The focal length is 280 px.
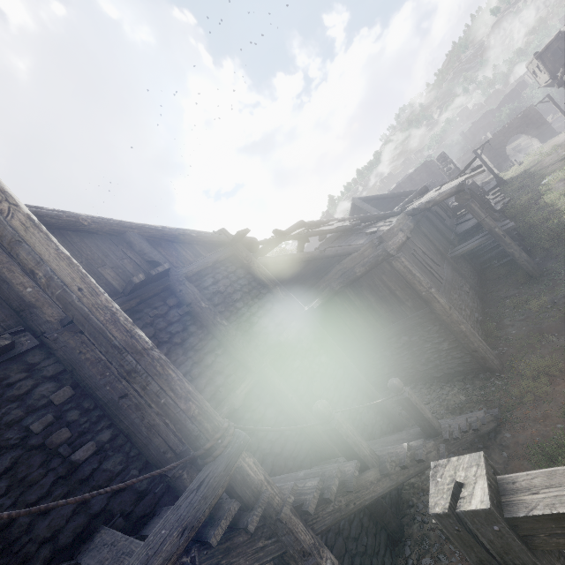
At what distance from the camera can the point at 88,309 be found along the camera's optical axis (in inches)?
118

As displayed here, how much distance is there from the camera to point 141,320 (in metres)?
5.57

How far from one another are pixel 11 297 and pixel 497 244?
18357 mm

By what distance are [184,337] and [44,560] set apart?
3407 millimetres

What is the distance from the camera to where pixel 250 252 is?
896cm

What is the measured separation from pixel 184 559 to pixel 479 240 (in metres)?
14.4

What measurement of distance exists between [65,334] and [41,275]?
2070 millimetres

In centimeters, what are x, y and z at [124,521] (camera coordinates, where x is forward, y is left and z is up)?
(379, 212, -320)

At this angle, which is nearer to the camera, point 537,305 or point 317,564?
point 317,564

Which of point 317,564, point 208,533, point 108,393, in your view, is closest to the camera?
point 208,533

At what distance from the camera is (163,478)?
4.38m

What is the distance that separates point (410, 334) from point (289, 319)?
4746mm

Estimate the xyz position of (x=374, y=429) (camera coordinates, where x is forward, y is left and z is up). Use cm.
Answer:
(773, -252, -402)

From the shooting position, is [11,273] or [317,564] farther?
[11,273]

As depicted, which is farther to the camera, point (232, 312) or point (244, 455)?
point (232, 312)

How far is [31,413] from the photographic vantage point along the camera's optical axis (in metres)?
3.92

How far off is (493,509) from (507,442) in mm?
7498

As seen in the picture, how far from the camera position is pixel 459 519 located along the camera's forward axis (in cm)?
130

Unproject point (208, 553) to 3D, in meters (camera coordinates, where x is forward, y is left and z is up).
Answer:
(2.48, 0.65, -2.38)

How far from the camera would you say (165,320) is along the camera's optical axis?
586cm

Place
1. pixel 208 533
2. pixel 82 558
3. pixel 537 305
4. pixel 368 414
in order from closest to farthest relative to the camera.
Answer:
pixel 208 533, pixel 82 558, pixel 368 414, pixel 537 305

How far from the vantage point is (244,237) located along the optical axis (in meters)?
8.65

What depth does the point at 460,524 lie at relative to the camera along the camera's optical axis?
129 centimetres
